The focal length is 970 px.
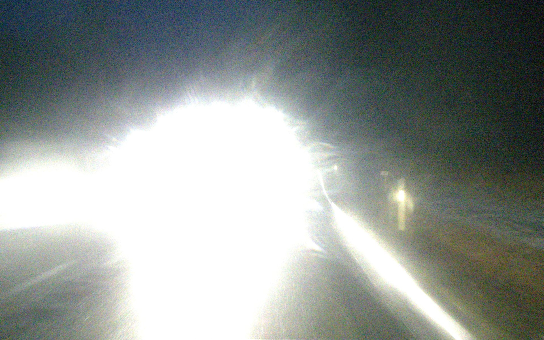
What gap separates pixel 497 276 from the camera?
11.5 metres

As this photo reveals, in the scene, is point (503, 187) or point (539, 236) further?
point (503, 187)

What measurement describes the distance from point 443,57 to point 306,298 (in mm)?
31306

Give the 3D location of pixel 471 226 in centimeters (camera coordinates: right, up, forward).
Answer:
(340, -100, 1638)

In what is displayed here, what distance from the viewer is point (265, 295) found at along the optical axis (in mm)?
10331

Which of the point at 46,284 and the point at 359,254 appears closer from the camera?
the point at 46,284

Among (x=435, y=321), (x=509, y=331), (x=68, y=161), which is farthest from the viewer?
(x=68, y=161)

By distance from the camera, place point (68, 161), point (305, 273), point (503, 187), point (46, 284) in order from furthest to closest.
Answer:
point (68, 161)
point (503, 187)
point (305, 273)
point (46, 284)

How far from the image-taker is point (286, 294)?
35.2 feet

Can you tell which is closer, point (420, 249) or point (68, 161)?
point (420, 249)

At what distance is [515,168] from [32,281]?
757 inches

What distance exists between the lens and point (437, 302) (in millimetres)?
9523

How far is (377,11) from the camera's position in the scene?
4308cm

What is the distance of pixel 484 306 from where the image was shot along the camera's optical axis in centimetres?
896

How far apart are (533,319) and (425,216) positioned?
12887 millimetres

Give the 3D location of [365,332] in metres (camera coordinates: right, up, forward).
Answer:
(0.80, -1.39, 8.15)

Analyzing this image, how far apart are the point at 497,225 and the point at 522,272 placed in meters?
4.98

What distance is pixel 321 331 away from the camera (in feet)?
27.6

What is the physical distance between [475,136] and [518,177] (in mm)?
9599

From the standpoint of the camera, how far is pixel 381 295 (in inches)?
407

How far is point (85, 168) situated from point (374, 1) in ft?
54.0

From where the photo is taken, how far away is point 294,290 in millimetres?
11019

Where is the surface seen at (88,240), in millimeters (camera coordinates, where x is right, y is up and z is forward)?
(-3181, -1277, 16969)
